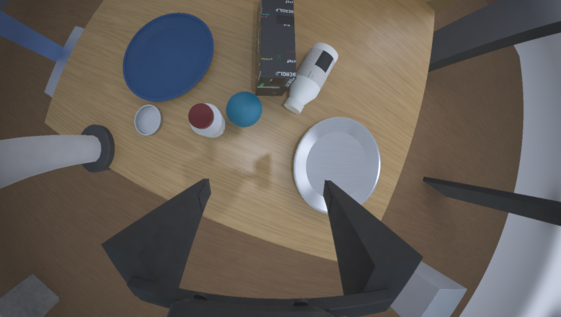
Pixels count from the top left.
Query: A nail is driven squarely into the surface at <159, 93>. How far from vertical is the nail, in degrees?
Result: 25 degrees
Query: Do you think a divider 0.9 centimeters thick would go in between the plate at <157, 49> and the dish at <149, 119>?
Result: no
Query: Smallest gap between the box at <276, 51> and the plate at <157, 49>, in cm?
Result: 7.4 centimeters
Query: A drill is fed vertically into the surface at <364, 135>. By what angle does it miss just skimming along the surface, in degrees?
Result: 61 degrees
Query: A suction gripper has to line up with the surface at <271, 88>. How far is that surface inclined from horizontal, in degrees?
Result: 90 degrees
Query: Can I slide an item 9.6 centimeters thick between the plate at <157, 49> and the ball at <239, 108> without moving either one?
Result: no
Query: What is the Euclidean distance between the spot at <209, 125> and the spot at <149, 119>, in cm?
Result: 16.2 centimeters
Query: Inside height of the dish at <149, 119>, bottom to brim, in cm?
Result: 1.0 centimeters
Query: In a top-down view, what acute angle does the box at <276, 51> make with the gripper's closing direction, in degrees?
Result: 89 degrees
